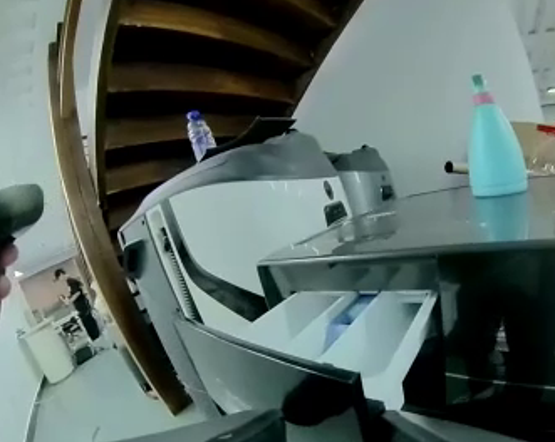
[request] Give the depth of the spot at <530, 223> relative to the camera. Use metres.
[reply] 0.121 metres.
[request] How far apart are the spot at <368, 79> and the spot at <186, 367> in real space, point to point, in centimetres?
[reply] 183.4 centimetres.
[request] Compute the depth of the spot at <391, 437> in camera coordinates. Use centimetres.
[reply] 6.8 centimetres.
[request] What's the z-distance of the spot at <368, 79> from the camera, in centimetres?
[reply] 154.0 centimetres.
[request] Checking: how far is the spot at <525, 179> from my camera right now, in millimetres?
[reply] 254 millimetres.
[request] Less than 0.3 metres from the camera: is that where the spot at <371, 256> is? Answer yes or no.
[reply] Yes.
